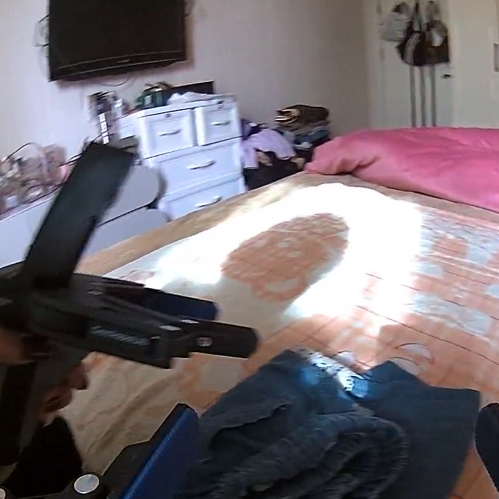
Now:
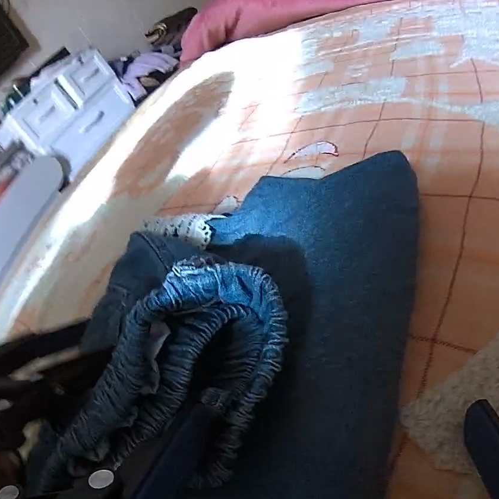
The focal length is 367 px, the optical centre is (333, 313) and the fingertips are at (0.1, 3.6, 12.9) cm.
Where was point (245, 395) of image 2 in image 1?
[371, 486]
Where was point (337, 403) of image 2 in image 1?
out of view
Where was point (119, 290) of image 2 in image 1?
[279, 390]
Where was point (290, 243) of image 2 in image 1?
[403, 417]
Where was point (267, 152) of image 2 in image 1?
[384, 332]
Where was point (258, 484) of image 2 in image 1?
out of view
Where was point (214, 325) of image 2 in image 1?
[361, 446]
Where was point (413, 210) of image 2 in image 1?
[474, 429]
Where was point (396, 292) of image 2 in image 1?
[452, 468]
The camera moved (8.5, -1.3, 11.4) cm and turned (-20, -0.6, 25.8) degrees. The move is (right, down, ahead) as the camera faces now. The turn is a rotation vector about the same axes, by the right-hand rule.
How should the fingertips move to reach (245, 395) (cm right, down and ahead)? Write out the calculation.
Same point in image 1: (371, 486)
Lens distortion: too large to triangulate
Estimated depth ~ 12.3 cm
Right of the camera ~ -3.1 cm
Down from the camera ~ 2.8 cm
Offset = (right, down, depth) - fingertips = (-3.1, 2.8, 12.3) - (0.1, 3.6, 12.9) = (-3.2, -0.8, -0.6) cm
Is that point where the fingertips would close? maybe
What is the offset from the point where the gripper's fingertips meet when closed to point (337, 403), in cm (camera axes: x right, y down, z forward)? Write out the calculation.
Same point in image 1: out of view, so can't triangulate
Estimated depth ~ 12.6 cm
Right of the camera = (x - centre x) * depth / focal length = (337 - 333) * 12.6 / 367 = 0.1 cm
Down from the camera = (y - centre y) * depth / focal length = (403 - 313) * 12.6 / 367 = 3.1 cm
Offset = (right, down, depth) - fingertips = (0.1, 3.1, 12.6) - (0.1, 3.6, 12.9) = (0.0, -0.5, -0.3) cm
Is that point where the fingertips would close? yes
